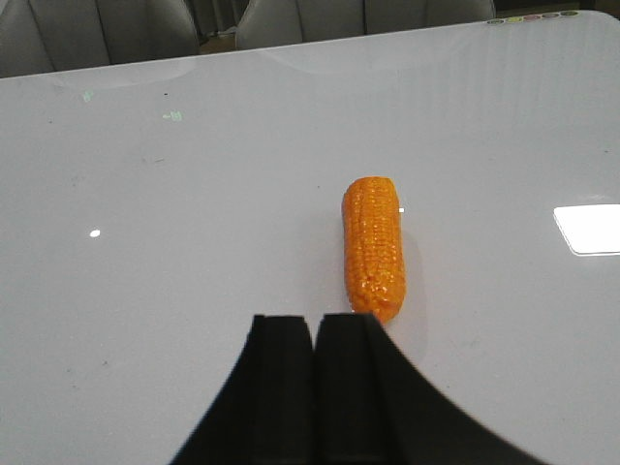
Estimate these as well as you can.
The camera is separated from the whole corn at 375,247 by 30.7 cm.
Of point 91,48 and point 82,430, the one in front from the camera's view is point 82,430.
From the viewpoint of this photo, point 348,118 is 55.9 cm away.
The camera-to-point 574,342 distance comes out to 28.0 cm.
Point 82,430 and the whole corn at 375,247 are 20.4 cm apart.
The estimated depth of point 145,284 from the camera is 37.2 cm.
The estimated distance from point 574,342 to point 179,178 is 38.1 cm.
